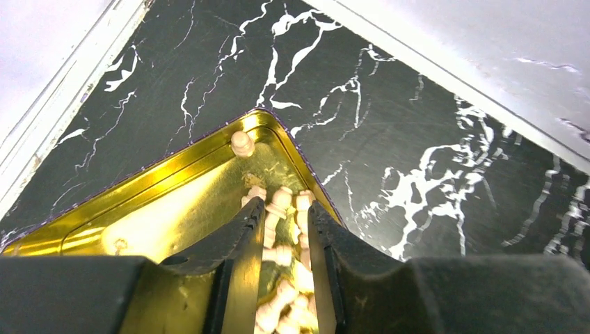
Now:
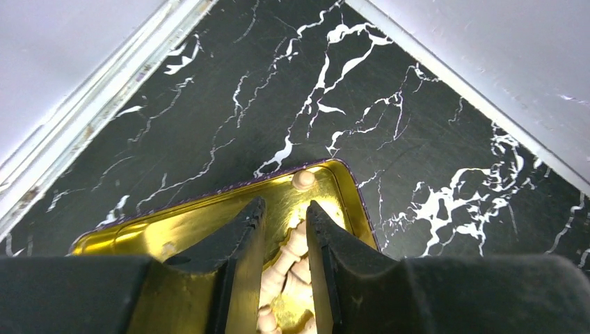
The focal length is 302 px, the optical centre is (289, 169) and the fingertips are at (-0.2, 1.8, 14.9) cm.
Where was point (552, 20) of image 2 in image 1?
out of view
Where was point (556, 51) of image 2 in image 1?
[507, 13]
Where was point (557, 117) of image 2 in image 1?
[520, 82]
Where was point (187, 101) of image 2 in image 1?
[132, 117]
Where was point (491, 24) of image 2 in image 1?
out of view
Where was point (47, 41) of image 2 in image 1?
out of view
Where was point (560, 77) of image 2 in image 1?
[516, 40]
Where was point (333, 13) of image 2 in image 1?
[275, 4]
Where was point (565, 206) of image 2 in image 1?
[541, 171]
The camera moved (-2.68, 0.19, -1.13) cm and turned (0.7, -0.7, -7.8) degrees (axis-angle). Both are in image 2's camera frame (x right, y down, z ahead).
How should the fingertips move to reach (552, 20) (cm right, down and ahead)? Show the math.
Match in image 1: out of view, so can't triangulate
Depth ≈ 18.3 cm
Right of the camera ≈ 16.1 cm
Down from the camera ≈ -9.2 cm
From the fingertips = (right, down, depth) - fingertips = (16.1, -9.2, 18.3) - (-0.2, 1.8, 14.9) = (16.3, -11.0, 3.4) cm
Between the fingers? no
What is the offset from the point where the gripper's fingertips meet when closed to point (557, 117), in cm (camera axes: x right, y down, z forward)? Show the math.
Match in image 1: (520, 82)
Lens distortion: small
Without the rotation = (520, 82) rotated by (-0.7, 0.7, 7.8) degrees = (535, 118)
Parallax in x = 535 - 557 = -22 px
Pixels from centre = 535 - 289 = 246 px
Depth = (focal length × move right - pixels from centre × move ahead) / parallax = (302 × (-2.68) - 246 × (-1.13)) / (-22) = (-809.36 - (-277.98)) / (-22) = -531.38 / (-22) = 24.2 cm
Right of the camera ≈ 21.9 cm
Down from the camera ≈ -4.2 cm
From the fingertips = (right, down, depth) - fingertips = (21.9, -4.2, 24.2) - (-0.2, 1.8, 14.9) = (22.1, -6.0, 9.3) cm
Between the fingers? no
